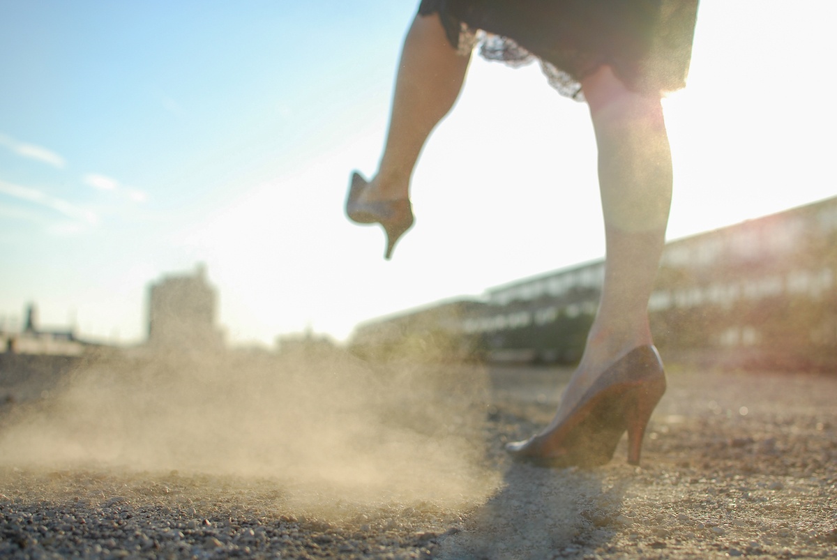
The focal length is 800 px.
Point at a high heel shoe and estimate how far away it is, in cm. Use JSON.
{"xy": [602, 416], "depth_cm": 110.7}
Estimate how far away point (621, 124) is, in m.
1.145
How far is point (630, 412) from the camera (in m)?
1.088
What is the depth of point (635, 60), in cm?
113.5
